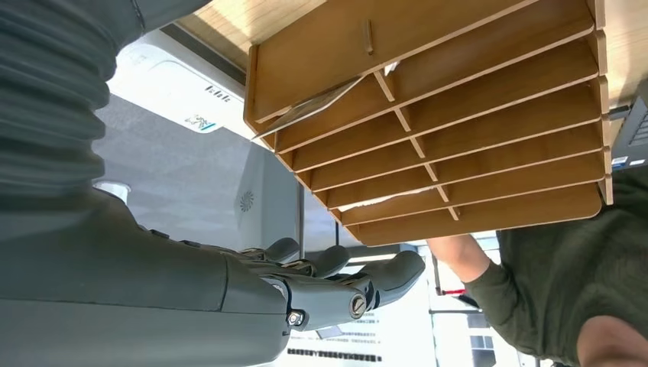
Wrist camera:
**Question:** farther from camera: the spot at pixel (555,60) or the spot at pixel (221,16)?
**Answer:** The spot at pixel (221,16).

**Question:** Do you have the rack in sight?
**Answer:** Yep.

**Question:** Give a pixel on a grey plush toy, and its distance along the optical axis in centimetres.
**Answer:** This image doesn't seem to have a grey plush toy in it.

